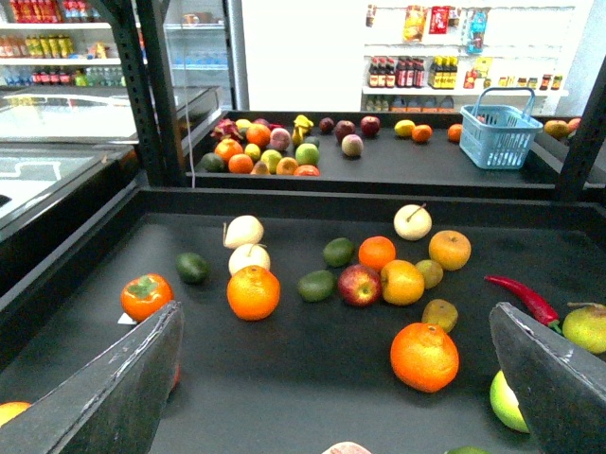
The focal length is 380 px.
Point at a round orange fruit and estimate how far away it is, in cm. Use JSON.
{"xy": [423, 355], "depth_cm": 53.1}
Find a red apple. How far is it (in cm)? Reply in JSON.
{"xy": [358, 284], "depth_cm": 70.0}
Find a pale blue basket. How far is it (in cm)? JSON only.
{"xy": [497, 142], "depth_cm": 119.9}
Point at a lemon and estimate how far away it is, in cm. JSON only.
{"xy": [404, 127], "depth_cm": 152.9}
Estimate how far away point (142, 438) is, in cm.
8.1
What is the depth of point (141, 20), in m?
0.856
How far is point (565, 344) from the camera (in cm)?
8.0
